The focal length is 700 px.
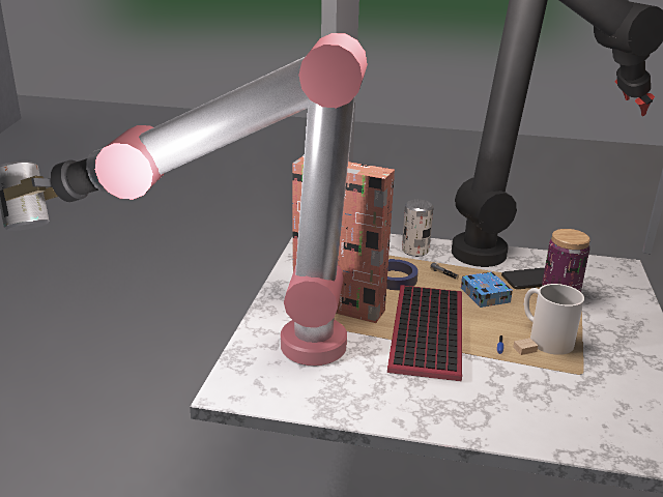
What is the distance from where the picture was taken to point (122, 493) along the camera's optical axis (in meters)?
2.174

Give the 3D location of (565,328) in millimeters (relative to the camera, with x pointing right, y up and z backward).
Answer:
(424, -146, -1263)

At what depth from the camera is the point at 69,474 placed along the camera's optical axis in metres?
2.239

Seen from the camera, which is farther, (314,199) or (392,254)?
(392,254)

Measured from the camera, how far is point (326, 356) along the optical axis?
4.049 ft

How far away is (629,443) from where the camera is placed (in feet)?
3.539

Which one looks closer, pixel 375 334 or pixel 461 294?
pixel 375 334

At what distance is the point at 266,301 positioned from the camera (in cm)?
143.8

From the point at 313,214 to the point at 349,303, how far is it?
11.74 inches

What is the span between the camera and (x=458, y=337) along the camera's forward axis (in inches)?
51.53

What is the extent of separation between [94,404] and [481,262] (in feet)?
5.381

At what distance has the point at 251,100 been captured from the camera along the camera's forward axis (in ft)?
3.462

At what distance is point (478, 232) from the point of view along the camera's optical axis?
1592 millimetres

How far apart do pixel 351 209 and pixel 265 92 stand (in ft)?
1.049

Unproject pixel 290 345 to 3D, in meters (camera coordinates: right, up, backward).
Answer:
(-0.073, -0.173, -1.240)

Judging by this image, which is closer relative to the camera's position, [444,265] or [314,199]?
[314,199]

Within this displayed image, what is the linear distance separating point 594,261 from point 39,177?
3.985 feet
